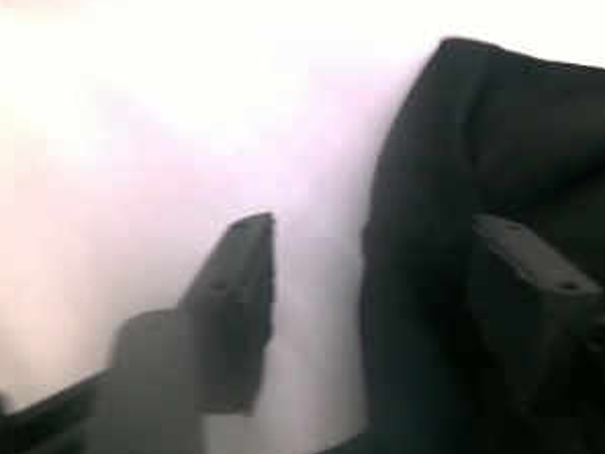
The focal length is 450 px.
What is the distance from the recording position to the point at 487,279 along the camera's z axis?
8.7cm

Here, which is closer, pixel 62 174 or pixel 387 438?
pixel 387 438

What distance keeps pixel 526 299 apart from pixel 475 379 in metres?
0.026

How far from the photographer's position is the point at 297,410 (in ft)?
0.347

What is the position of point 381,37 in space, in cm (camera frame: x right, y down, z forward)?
(3.1, -7.5, 17.2)

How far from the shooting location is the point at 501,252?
83 millimetres

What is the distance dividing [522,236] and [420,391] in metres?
0.038

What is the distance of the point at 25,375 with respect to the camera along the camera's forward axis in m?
0.109

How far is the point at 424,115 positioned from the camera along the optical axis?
151mm

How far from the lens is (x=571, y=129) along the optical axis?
15.4 cm

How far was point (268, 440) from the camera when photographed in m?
0.103

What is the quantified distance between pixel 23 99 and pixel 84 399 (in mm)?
126

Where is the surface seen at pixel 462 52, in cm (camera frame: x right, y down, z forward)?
(6.3, -6.9, 16.9)

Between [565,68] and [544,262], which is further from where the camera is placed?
[565,68]

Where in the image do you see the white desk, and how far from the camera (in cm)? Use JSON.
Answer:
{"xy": [105, 160], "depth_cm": 14.1}

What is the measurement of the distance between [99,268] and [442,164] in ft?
0.340

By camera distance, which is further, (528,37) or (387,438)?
(528,37)

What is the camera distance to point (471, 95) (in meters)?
0.162
